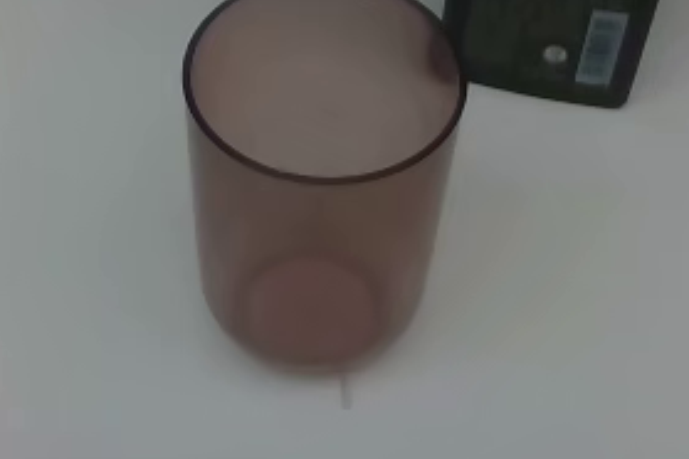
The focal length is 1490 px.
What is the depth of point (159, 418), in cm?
40.9
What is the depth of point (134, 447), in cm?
40.3
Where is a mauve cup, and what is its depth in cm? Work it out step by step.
Location: (324, 82)
Opposite edges: (193, 173), (448, 173)
Span in pixels = 448 - 193 = 255 px
True span: about 6.1 cm
Depth = focal length * true span / span in pixels = 1490 * 6.1 / 255 = 35.6 cm
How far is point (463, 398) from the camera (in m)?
0.418
